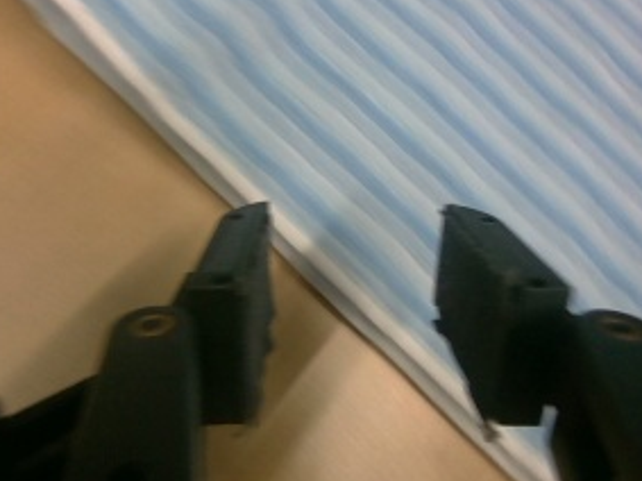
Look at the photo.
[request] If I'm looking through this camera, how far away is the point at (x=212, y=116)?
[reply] It's 14.7 cm away.
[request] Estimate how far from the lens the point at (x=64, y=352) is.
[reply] It's 12.2 cm away.
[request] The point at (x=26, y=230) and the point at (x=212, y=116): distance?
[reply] About 6.0 cm, straight-line.
